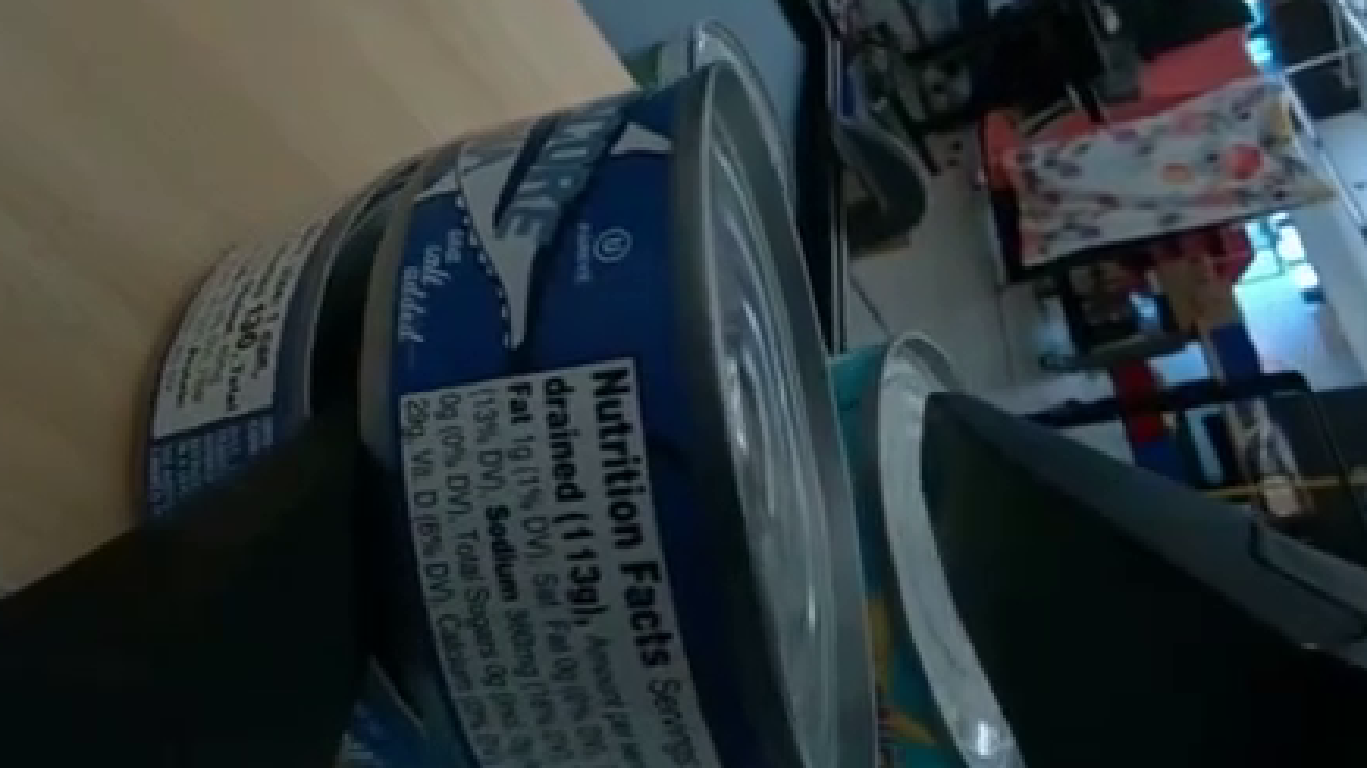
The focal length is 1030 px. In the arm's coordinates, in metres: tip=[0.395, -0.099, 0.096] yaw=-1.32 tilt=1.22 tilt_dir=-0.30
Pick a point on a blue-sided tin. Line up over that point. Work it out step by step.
Blue-sided tin: at (628, 628)
Going straight down, the gripper lands at: (263, 535)
Offset right in the picture ≈ -0.012 m (measured parallel to the ground, though from here the point appears right of the landing spot)
Offset up in the picture ≈ -0.023 m
Picture right, in the arm's axes = (cos(yaw), sin(yaw)) = (cos(-1.32), sin(-1.32)) = (0.248, -0.969)
Picture up, in the arm's axes = (-sin(yaw), cos(yaw)) = (0.969, 0.248)
Move = offset right × picture right + offset up × picture up = -0.012 × (0.248, -0.969) + (-0.023) × (0.969, 0.248) = (-0.025, 0.006) m
New position = tip + move = (0.395, -0.099) + (-0.025, 0.006) = (0.370, -0.093) m
Length of the move = √((-0.025)² + 0.006²) = 0.026 m
Already lined up (within 0.02 m)? 0.026 ≥ 0.02, so no
